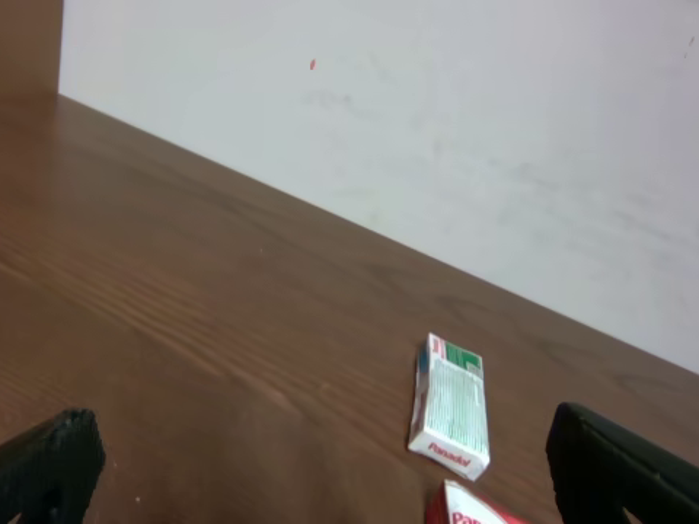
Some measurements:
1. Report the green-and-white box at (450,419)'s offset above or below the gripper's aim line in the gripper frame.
Move 16.8 centimeters down.
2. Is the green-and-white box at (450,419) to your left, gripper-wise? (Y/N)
N
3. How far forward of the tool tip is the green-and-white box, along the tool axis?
That'd be 17.4 centimeters.
